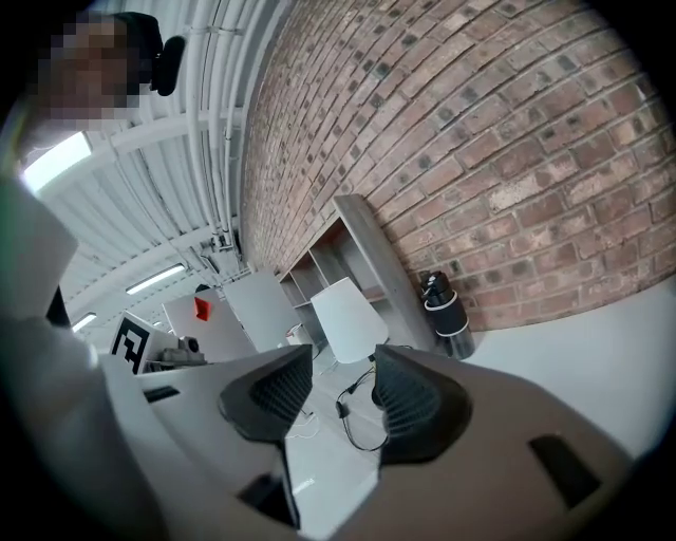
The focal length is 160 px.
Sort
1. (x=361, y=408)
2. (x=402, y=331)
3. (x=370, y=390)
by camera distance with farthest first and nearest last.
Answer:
(x=402, y=331), (x=370, y=390), (x=361, y=408)

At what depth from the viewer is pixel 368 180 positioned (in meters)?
0.479

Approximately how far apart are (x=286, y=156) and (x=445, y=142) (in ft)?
2.500

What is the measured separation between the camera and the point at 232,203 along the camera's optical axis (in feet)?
6.199

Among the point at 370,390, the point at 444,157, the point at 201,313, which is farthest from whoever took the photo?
the point at 201,313

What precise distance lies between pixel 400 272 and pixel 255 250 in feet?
7.202

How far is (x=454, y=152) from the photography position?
0.277 meters

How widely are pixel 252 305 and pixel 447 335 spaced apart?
1.483 metres

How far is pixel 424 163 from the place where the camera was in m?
0.340

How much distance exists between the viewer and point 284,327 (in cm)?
144.7

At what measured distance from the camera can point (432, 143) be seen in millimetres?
300

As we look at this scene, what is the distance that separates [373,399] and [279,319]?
126.2cm

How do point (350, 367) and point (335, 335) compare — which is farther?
point (350, 367)

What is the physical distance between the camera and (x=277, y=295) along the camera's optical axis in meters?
1.509

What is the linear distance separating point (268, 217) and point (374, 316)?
1.223 m

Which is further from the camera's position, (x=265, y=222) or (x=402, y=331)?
(x=265, y=222)

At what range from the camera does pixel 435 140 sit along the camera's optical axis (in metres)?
0.291

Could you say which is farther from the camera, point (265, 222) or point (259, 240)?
point (259, 240)

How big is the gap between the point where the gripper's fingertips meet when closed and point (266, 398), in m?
0.058

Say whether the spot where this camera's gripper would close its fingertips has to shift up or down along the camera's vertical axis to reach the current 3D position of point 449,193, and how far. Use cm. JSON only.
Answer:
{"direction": "up", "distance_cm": 23.7}

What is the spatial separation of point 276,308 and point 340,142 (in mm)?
1434

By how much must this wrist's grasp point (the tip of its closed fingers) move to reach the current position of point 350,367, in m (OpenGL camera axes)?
(0.041, -0.387, -0.544)

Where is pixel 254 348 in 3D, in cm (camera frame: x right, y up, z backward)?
(-78.3, -70.3, -123.1)

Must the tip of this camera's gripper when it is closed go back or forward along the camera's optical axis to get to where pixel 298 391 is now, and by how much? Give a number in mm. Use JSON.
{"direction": "back", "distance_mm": 26}

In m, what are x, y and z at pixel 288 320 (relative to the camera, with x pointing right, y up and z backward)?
(-0.527, -0.511, -1.493)

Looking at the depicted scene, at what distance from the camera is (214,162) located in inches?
40.96

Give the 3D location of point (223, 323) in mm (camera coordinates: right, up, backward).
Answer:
(-966, -447, -1089)
